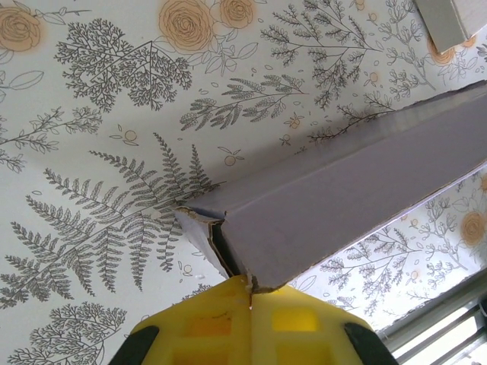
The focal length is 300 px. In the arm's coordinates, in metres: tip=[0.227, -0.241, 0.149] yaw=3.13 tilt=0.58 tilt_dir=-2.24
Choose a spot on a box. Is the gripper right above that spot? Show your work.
Box: at (271, 223)
Where the gripper would land: (185, 232)
Gap right in the picture ≈ 0.006 m
Gap up in the picture ≈ 0.022 m
Picture right, in the arm's axes = (cos(yaw), sin(yaw)) = (cos(3.13), sin(3.13)) = (-1.000, 0.012)
Picture up, in the arm's axes = (-sin(yaw), cos(yaw)) = (-0.012, -1.000)
Move = gap right · picture right + gap up · picture up = 0.006 · (-1.000, 0.012) + 0.022 · (-0.012, -1.000) = (-0.006, -0.022) m
Target = tip + move = (0.227, -0.241) + (-0.006, -0.022) = (0.221, -0.263) m
Distance to move = √((-0.006)² + (-0.022)²) = 0.023 m
Lined up (within 0.02 m)? 0.023 ≥ 0.02, so no
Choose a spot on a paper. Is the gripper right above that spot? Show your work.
Paper: at (144, 106)
Where the gripper would land: (185, 232)
Gap right in the picture ≈ -0.025 m
Gap up in the picture ≈ 0.089 m
Picture right, in the arm's axes = (cos(yaw), sin(yaw)) = (cos(3.13), sin(3.13)) = (-1.000, 0.012)
Picture up, in the arm's axes = (-sin(yaw), cos(yaw)) = (-0.012, -1.000)
Move = gap right · picture right + gap up · picture up = -0.025 · (-1.000, 0.012) + 0.089 · (-0.012, -1.000) = (0.024, -0.089) m
Target = tip + move = (0.227, -0.241) + (0.024, -0.089) = (0.251, -0.330) m
Distance to move = √(0.024² + (-0.089)²) = 0.092 m
Lined up (within 0.02 m)? 0.092 ≥ 0.02, so no
